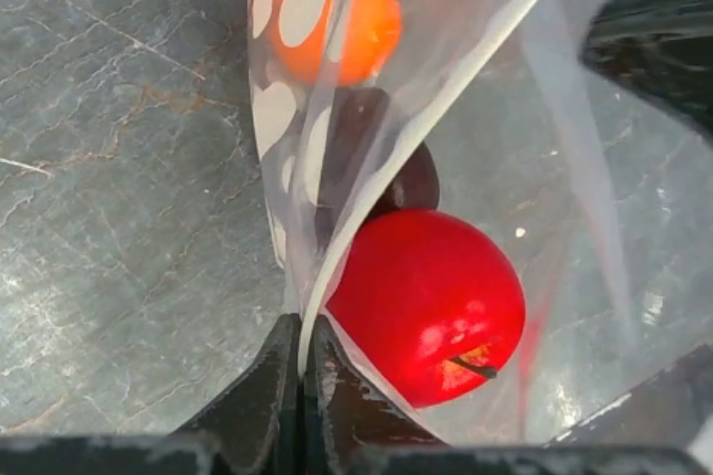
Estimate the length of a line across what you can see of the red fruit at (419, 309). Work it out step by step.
Actual size ~ 6.1 cm
Endpoints: (367, 354), (494, 245)
Size in the image = sqrt((494 - 367)**2 + (354 - 245)**2) = 167 px
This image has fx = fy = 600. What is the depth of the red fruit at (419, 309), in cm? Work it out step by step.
Distance from the camera = focal length * actual size / size in the image = 600 * 6.1 / 167 = 21.9 cm
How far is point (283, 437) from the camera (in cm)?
7.7
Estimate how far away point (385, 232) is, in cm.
22.0
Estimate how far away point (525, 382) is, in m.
0.397
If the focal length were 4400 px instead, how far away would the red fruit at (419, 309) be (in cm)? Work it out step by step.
Distance from the camera = focal length * actual size / size in the image = 4400 * 6.1 / 167 = 160.7 cm
